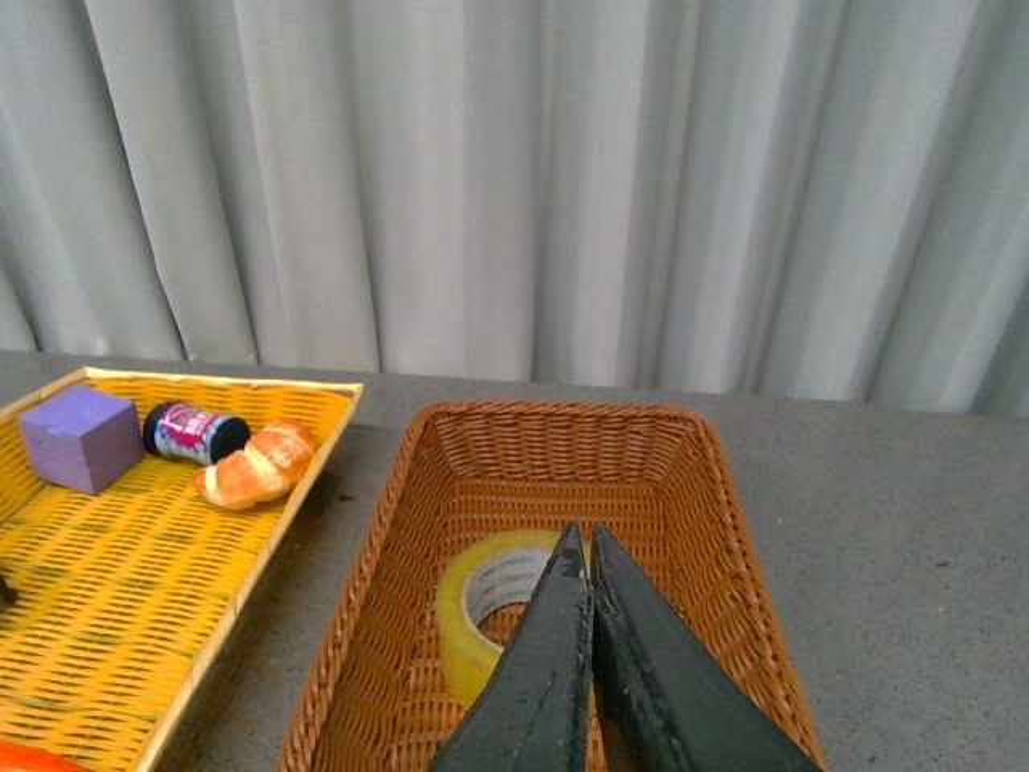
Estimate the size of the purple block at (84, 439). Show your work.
True span: about 8.7 cm
Edges: (59, 393), (109, 483)
Apparent span = sqrt((109 - 59)^2 + (483 - 393)^2) = 103 px
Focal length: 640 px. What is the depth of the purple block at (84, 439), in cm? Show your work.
Distance = focal length * true span / apparent span = 640 * 8.7 / 103 = 54.1 cm
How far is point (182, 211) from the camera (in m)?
0.624
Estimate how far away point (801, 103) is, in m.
0.571
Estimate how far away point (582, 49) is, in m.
0.559
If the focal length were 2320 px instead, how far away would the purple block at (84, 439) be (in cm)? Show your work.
Distance = focal length * true span / apparent span = 2320 * 8.7 / 103 = 196.0 cm
